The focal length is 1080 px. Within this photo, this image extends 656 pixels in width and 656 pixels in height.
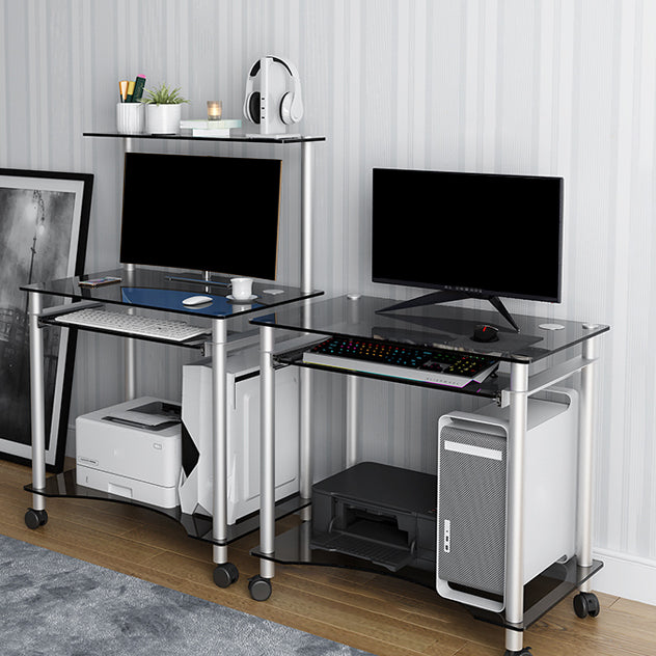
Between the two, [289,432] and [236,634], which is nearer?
[236,634]

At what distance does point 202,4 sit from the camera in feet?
12.5

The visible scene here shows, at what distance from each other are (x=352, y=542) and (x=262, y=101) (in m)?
1.42

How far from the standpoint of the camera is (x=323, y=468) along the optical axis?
3.83 m

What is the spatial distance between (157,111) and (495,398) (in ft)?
5.36

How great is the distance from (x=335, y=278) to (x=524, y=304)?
0.69m

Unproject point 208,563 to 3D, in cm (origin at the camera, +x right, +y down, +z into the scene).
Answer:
(-39, 76, 347)

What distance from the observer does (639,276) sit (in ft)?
10.2

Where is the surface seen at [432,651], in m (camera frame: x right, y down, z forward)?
(0.28, 0.87, 2.92)

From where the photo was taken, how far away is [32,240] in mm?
4358

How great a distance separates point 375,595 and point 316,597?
180mm

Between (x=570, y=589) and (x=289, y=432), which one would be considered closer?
(x=570, y=589)

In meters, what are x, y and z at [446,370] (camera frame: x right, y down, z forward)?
(0.31, 0.11, 2.81)

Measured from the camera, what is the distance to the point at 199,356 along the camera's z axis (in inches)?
161

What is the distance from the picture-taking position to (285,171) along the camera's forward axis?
376cm

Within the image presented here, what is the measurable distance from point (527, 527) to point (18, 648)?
1412mm

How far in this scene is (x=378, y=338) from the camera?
9.69ft

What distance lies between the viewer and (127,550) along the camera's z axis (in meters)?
3.56

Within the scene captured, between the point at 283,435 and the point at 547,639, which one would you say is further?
the point at 283,435

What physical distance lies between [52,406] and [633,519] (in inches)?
90.3

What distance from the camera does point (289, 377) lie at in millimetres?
3598
